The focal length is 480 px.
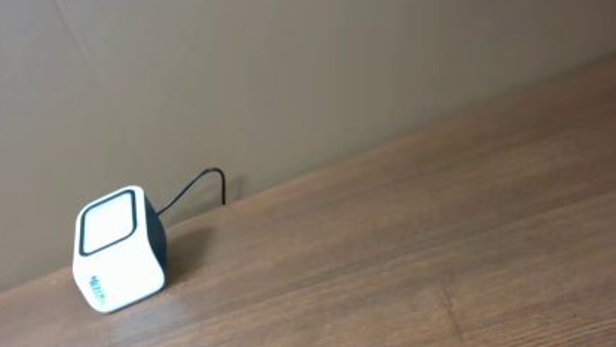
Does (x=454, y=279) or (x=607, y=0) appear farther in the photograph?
(x=607, y=0)

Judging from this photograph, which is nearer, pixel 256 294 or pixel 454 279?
pixel 454 279

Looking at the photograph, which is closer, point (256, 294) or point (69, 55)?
point (256, 294)

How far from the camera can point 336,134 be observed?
2.080 ft

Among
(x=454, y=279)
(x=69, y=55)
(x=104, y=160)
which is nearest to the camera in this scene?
(x=454, y=279)

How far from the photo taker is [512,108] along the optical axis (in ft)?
1.884

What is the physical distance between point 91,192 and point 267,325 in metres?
0.376

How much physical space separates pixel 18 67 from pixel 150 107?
0.164 meters

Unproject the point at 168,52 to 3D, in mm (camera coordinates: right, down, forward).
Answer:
(-169, -146, 581)

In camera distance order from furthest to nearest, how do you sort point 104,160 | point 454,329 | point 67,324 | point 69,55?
1. point 104,160
2. point 69,55
3. point 67,324
4. point 454,329

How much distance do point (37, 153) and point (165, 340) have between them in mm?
345

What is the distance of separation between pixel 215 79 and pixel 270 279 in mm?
273

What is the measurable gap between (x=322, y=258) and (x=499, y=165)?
19.5cm

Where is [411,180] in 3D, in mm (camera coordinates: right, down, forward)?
(110, 8, 520)

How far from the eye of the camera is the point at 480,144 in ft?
1.736

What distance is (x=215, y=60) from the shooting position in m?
0.589

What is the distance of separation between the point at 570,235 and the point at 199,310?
12.70 inches

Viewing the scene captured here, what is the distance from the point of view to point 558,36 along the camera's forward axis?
0.601 meters

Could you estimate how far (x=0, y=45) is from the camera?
56.4 cm

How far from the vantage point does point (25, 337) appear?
0.536 m

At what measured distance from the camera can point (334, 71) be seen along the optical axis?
1.978ft

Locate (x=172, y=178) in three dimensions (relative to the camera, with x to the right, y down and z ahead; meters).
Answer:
(-0.183, 0.007, 0.644)

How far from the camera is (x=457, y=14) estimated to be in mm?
584
